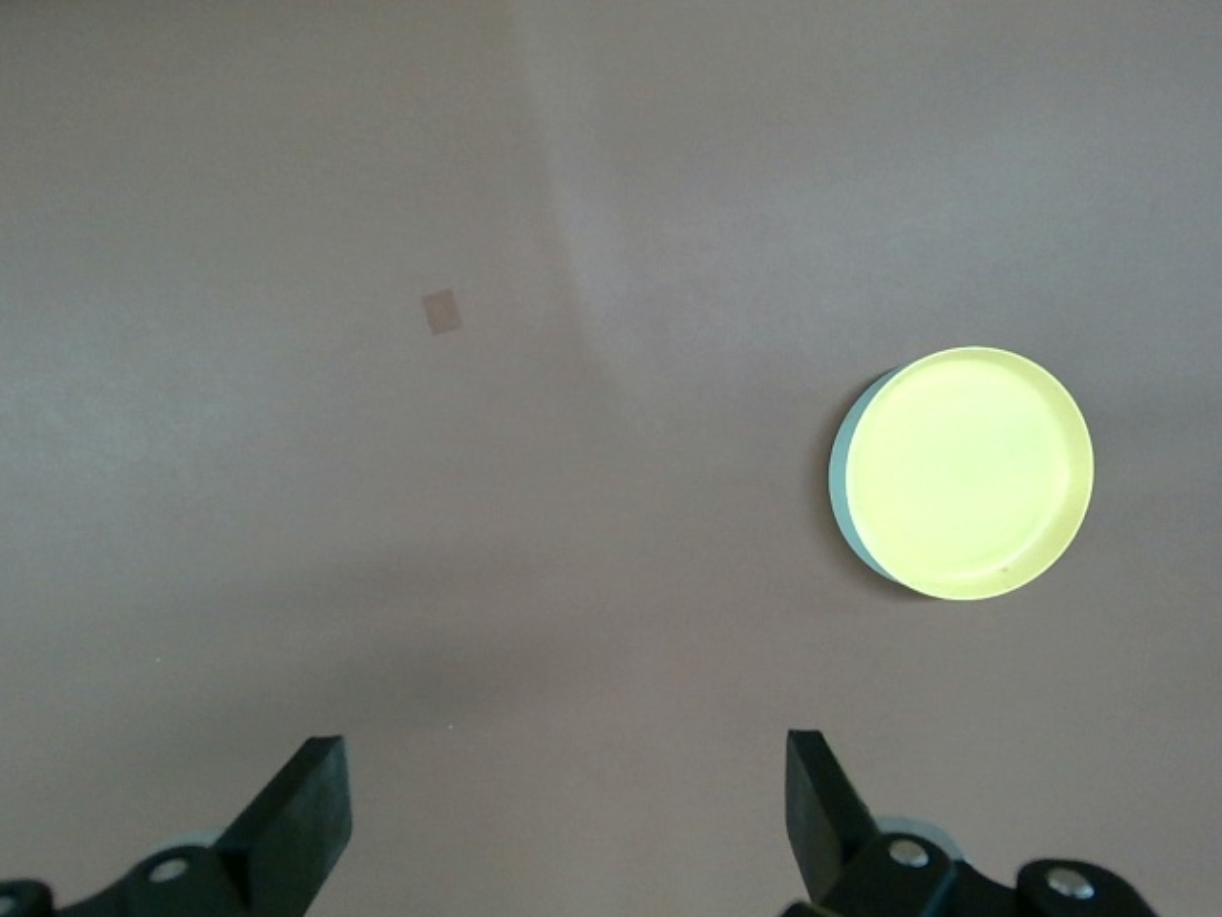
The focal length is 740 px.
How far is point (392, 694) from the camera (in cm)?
57.1
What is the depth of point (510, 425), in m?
0.556
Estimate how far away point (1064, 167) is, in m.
0.553
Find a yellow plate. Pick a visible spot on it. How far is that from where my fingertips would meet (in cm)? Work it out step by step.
Where the fingertips would meet: at (570, 746), depth ≈ 16.4 cm
Yellow plate: at (961, 457), depth ≈ 56.0 cm
Forward = object depth − fingertip depth = 56.0 − 16.4 = 39.6 cm
Right of the fingertips ≈ 27.2 cm
Down from the fingertips ≈ -6.9 cm
Total distance = √(forward² + right² + down²) = √(39.6² + 27.2² + (-6.9)²) = 48.5 cm
